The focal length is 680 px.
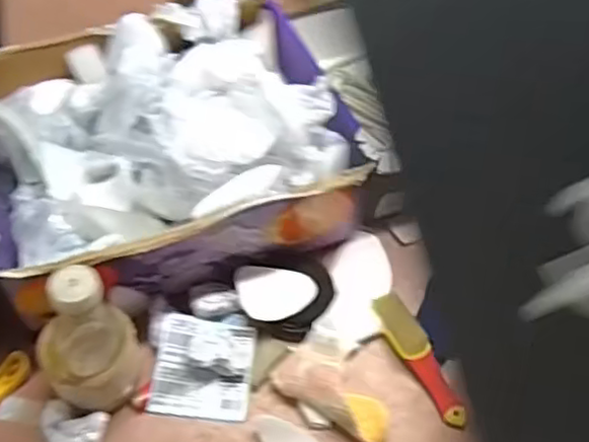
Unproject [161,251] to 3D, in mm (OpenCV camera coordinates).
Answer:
(-134, 31, 681)

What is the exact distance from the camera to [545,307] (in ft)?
0.659

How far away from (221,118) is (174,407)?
33.3 centimetres

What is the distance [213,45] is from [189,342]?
41.5 centimetres

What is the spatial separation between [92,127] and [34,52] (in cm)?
13.4

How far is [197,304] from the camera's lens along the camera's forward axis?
0.736 metres

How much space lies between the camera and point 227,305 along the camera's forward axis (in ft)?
2.441

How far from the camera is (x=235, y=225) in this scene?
0.703 meters

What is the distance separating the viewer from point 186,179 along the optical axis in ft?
2.414

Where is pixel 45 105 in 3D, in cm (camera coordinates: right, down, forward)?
(-29.9, -13.8, 80.6)

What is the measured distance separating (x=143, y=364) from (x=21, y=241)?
0.195m

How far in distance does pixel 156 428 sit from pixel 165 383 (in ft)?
0.148

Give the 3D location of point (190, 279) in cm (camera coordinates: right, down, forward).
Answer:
(-11.5, 6.4, 73.9)

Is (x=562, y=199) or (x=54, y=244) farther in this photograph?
(x=54, y=244)

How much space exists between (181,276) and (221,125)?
185 millimetres

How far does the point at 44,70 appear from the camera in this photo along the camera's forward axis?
84.7 centimetres

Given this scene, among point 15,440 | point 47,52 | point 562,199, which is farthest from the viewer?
point 47,52

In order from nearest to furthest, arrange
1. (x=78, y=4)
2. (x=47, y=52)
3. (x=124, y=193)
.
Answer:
(x=124, y=193), (x=47, y=52), (x=78, y=4)

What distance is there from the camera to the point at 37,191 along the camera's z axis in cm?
76.1

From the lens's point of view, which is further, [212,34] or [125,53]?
[212,34]

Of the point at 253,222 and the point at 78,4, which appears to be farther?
the point at 78,4

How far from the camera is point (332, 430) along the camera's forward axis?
715 mm

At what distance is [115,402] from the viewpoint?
66.1cm
